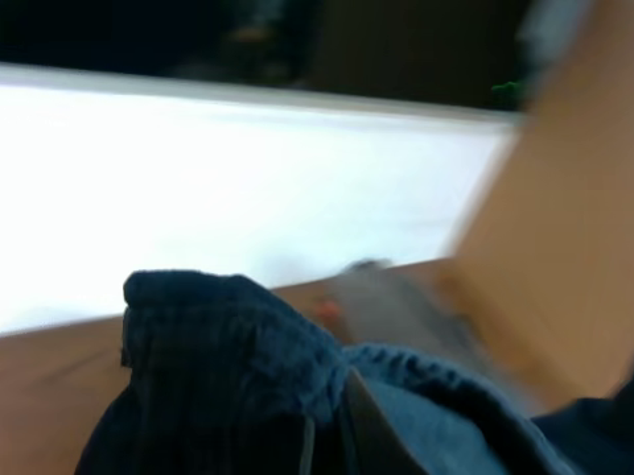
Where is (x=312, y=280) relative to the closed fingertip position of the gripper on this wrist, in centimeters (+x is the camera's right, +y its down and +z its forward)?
(-1.1, 5.7, 81.3)

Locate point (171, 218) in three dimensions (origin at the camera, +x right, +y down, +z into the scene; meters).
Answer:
(-0.218, -0.029, 0.648)

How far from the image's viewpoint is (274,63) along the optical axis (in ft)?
2.10

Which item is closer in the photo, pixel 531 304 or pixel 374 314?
pixel 374 314

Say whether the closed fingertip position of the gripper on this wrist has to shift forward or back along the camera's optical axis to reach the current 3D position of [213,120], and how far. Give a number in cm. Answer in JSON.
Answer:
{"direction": "forward", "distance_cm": 49.4}

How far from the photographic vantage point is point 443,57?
2.540ft

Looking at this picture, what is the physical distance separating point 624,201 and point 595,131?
0.14 metres

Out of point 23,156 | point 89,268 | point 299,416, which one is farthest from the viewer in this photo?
point 89,268

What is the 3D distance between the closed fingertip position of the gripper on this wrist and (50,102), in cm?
52.6

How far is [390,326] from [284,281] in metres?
0.23

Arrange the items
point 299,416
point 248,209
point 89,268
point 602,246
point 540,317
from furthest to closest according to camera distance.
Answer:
point 540,317
point 602,246
point 248,209
point 89,268
point 299,416

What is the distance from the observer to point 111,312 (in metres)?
0.70

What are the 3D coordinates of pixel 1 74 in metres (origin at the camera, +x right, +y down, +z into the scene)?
(-0.340, -0.176, 0.467)

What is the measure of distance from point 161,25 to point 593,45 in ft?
2.46

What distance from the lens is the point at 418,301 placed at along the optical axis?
0.87 meters

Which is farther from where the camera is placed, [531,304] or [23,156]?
[531,304]

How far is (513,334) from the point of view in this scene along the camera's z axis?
0.95m

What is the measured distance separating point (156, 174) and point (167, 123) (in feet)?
0.25

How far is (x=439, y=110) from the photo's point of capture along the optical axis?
0.81 m

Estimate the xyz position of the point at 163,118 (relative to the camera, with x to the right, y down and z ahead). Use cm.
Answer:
(-19.7, -15.3, 55.4)

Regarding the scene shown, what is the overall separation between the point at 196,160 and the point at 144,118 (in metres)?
0.09

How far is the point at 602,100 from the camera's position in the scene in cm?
76.6

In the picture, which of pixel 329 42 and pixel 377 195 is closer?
pixel 329 42

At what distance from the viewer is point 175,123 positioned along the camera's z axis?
22.21 inches

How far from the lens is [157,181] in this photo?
60.1cm

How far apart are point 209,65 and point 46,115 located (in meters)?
0.22

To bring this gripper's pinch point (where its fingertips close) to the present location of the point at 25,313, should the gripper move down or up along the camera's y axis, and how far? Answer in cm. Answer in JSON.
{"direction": "down", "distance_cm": 7.6}
